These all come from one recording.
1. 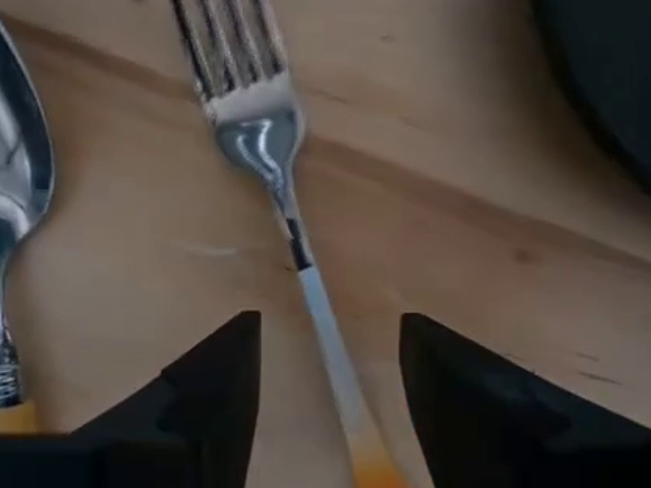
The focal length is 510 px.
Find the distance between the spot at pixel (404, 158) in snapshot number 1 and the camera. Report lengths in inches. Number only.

4.9

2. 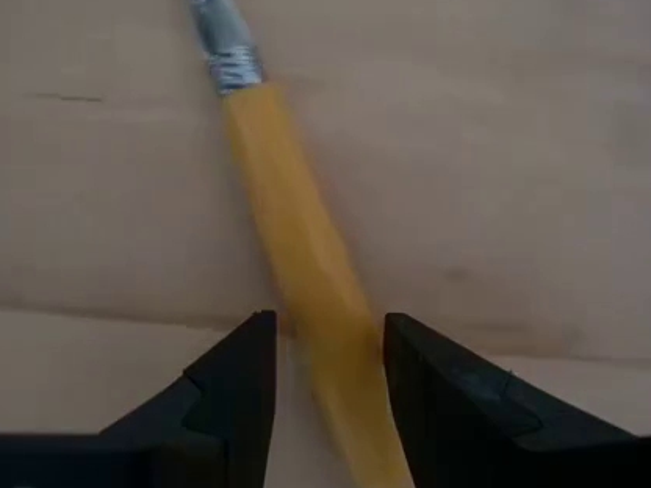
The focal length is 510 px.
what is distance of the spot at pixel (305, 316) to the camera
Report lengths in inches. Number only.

4.4

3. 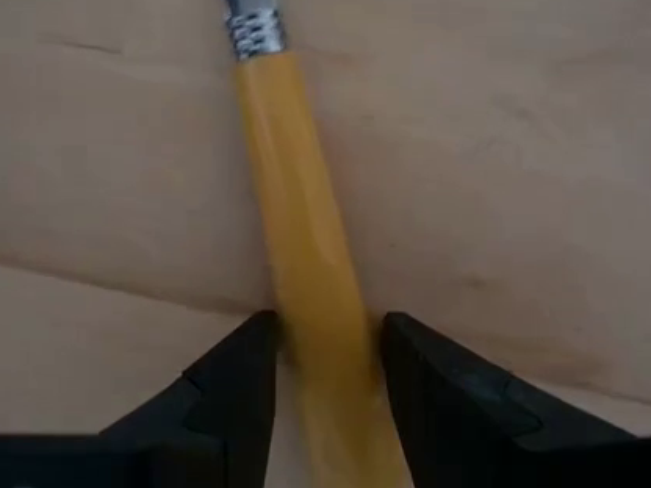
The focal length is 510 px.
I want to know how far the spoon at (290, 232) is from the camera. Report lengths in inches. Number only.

4.0

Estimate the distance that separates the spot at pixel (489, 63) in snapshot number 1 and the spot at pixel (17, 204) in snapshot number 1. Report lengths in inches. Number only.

4.5

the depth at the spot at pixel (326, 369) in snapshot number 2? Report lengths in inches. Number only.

4.4

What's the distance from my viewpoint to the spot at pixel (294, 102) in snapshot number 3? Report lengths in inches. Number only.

3.9

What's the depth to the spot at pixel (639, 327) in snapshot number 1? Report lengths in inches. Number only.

5.2

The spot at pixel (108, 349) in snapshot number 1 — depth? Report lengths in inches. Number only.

4.8

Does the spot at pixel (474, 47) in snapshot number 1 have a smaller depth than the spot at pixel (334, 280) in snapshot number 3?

No.

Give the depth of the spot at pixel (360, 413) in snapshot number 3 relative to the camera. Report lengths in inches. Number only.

4.1

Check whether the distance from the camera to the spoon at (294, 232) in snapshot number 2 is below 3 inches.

No.

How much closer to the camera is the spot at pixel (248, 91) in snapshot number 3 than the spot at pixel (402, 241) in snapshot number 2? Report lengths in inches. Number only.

0.8

